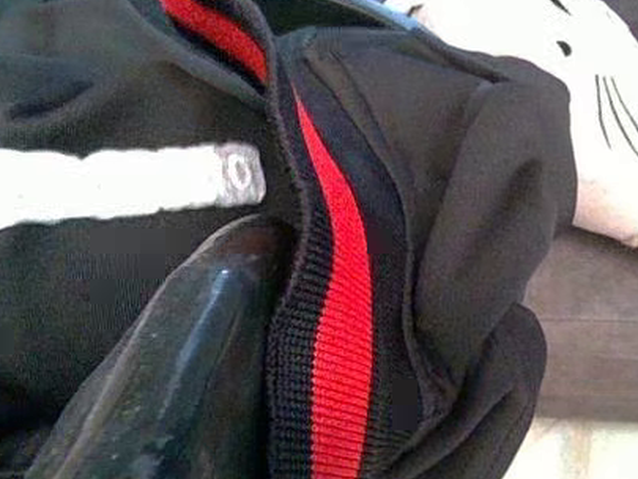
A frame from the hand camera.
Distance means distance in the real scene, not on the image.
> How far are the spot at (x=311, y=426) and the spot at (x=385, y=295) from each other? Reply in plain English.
Taking depth into account, the spot at (x=311, y=426) and the spot at (x=385, y=295) are 27 millimetres apart.
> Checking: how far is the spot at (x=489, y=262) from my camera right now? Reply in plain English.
The camera is separated from the spot at (x=489, y=262) by 117 millimetres.
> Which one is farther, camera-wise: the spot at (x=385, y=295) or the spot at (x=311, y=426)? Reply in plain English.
When the spot at (x=385, y=295) and the spot at (x=311, y=426) are compared by camera distance, the farther is the spot at (x=385, y=295).
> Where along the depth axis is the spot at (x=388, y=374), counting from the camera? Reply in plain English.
In this image, the depth of the spot at (x=388, y=374) is roughly 91 millimetres.
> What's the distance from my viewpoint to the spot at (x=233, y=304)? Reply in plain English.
In camera coordinates, the spot at (x=233, y=304) has a depth of 70 millimetres.
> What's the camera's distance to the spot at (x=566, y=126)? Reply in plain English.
Along the camera's viewing axis, the spot at (x=566, y=126) is 142 millimetres out.
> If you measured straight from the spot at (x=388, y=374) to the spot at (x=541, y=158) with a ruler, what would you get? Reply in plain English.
In the real scene, the spot at (x=388, y=374) and the spot at (x=541, y=158) are separated by 64 millimetres, point to point.
